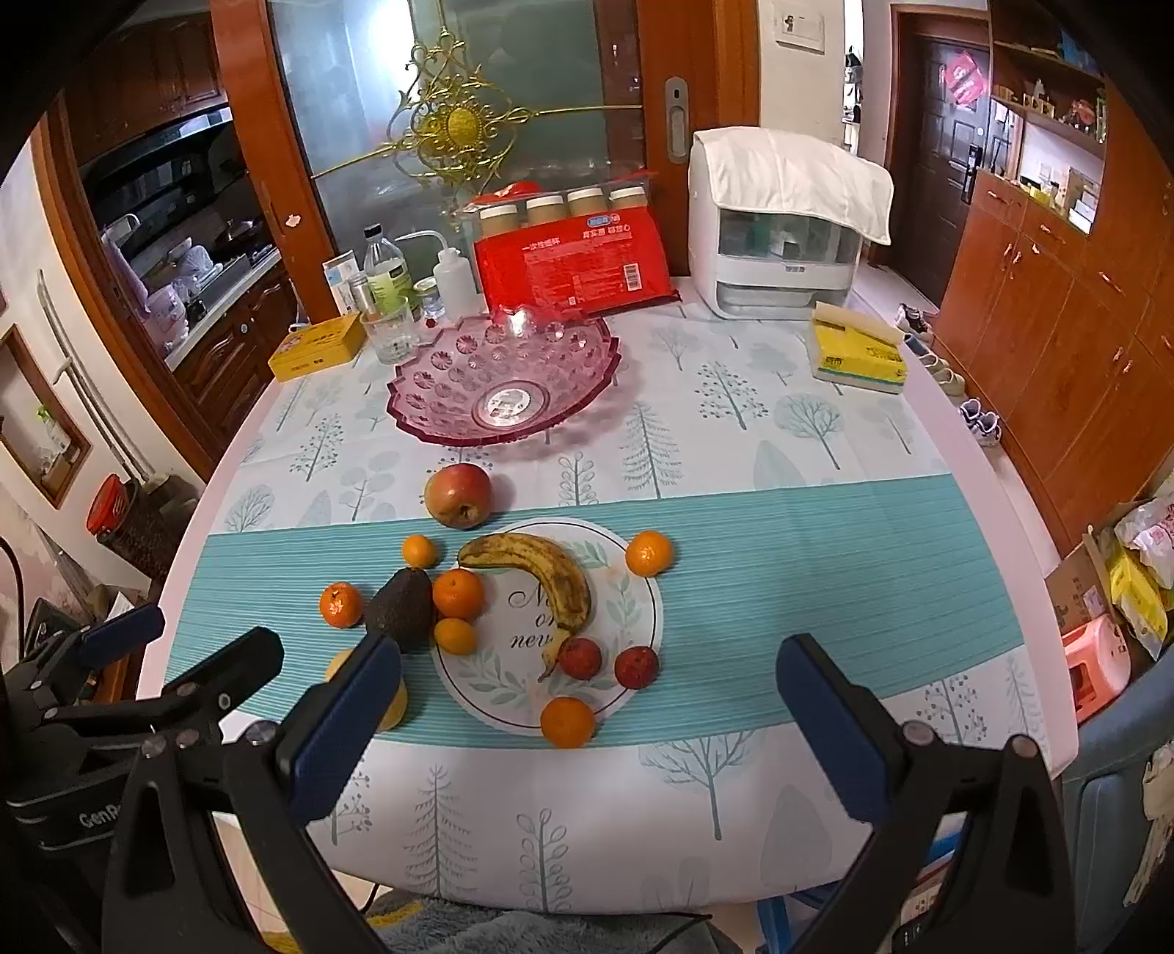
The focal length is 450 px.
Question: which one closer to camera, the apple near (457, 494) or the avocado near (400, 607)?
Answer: The avocado

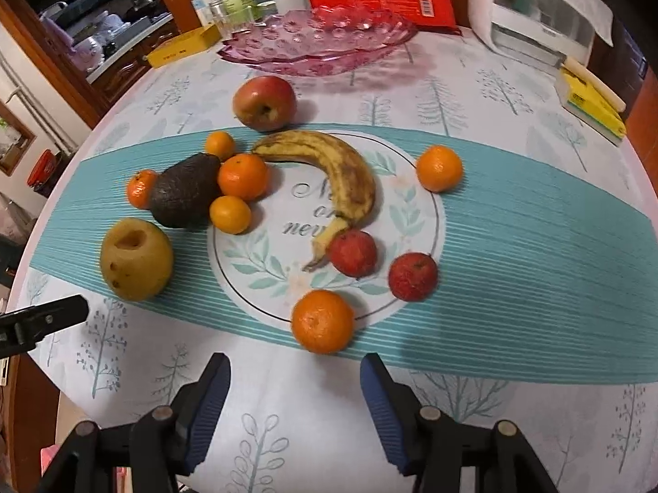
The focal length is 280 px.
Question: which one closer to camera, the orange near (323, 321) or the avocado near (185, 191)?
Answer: The orange

